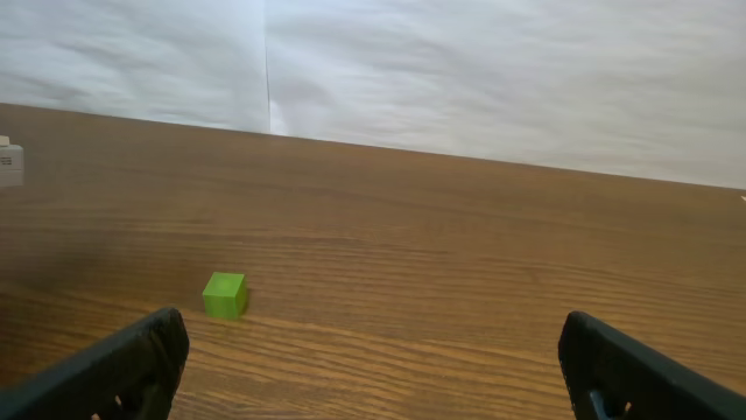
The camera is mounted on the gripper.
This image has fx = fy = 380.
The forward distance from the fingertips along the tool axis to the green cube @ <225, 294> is 16cm.
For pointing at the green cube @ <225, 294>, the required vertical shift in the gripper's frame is down.
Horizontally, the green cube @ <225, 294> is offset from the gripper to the left.
